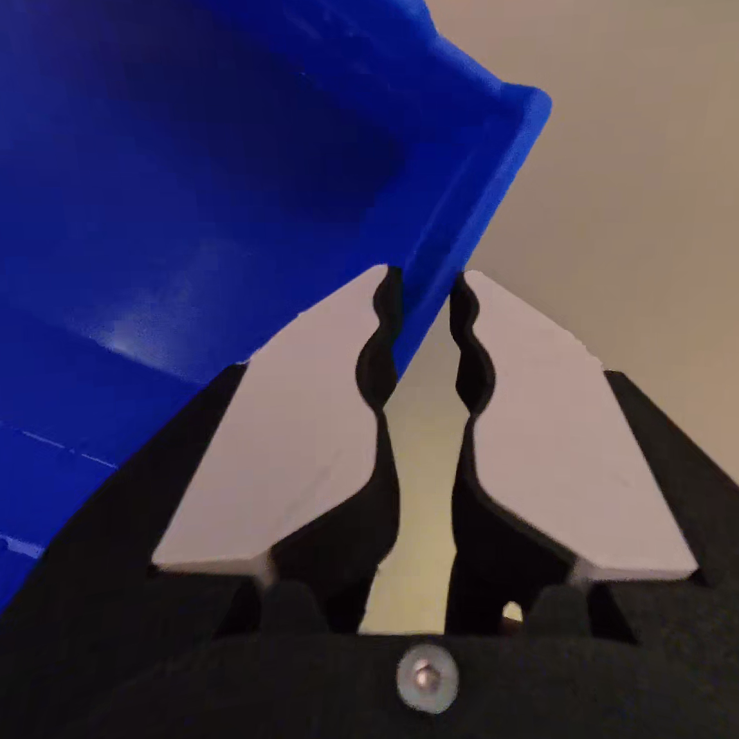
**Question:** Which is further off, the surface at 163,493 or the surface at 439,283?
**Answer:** surface at 439,283

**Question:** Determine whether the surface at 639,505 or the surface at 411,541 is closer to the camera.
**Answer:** surface at 639,505

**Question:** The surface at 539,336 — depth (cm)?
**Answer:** 9.8

